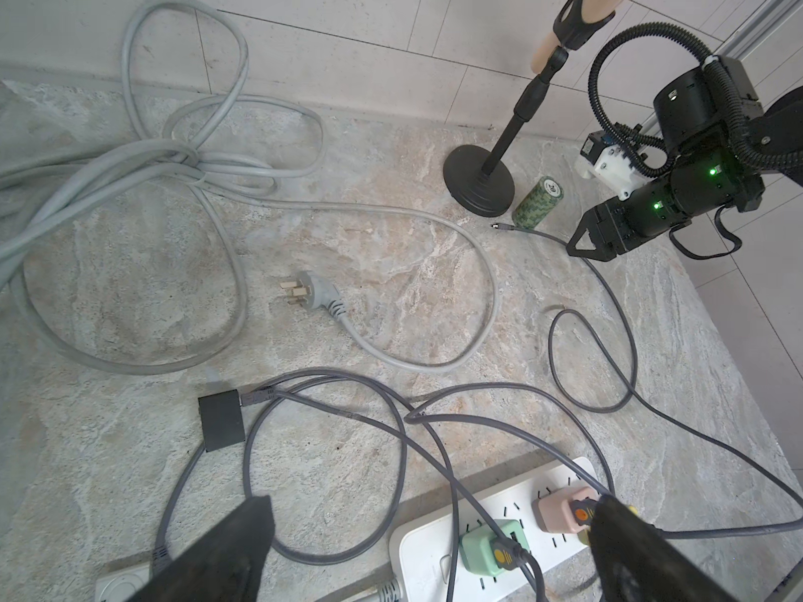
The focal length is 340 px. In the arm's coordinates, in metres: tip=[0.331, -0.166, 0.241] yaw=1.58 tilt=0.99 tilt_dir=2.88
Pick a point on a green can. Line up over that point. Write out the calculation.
Green can: pixel (540, 201)
Spot straight below the gripper: (330, 500)
Error right in the picture: about 0.223 m
Error up in the picture: about 0.335 m
Picture right, in the arm's axes = (cos(yaw), sin(yaw)) = (cos(1.58), sin(1.58)) = (-0.009, 1.000)
Picture up, in the arm's axes = (-sin(yaw), cos(yaw)) = (-1.000, -0.009)
Move = error right * picture right + error up * picture up = 0.223 * (-0.009, 1.000) + 0.335 * (-1.000, -0.009) = (-0.337, 0.220) m
Target = tip + move = (0.331, -0.166) + (-0.337, 0.220) = (-0.006, 0.054) m
Length of the move = sqrt((-0.337)^2 + 0.220^2) = 0.402 m
Lined up before the move (within 0.02 m)? 0.402 >= 0.02, so no
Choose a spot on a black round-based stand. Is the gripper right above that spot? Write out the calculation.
Black round-based stand: pixel (483, 193)
Spot straight below the gripper: (330, 500)
Error right in the picture: about 0.156 m
Error up in the picture: about 0.358 m
Picture right, in the arm's axes = (cos(yaw), sin(yaw)) = (cos(1.58), sin(1.58)) = (-0.009, 1.000)
Picture up, in the arm's axes = (-sin(yaw), cos(yaw)) = (-1.000, -0.009)
Move = error right * picture right + error up * picture up = 0.156 * (-0.009, 1.000) + 0.358 * (-1.000, -0.009) = (-0.359, 0.153) m
Target = tip + move = (0.331, -0.166) + (-0.359, 0.153) = (-0.028, -0.013) m
Length of the move = sqrt((-0.359)^2 + 0.153^2) = 0.390 m
Lined up (within 0.02 m)? 0.390 >= 0.02, so no
